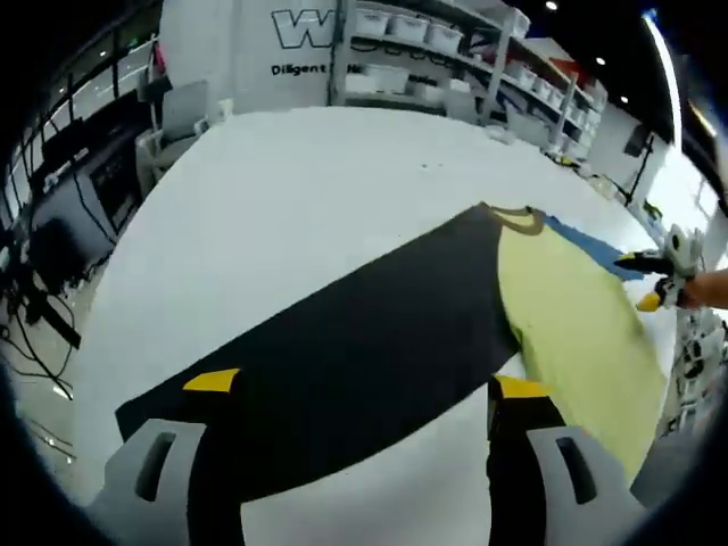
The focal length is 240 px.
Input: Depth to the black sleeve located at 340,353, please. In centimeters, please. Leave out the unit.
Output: 15.1
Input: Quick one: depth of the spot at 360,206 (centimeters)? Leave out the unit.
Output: 26.9
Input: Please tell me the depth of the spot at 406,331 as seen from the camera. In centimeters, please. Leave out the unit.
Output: 16.7
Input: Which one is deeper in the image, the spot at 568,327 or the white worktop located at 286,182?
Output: white worktop located at 286,182
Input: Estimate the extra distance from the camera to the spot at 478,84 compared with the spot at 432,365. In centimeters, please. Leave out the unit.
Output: 195.5
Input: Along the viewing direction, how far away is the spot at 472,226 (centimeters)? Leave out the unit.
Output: 26.8
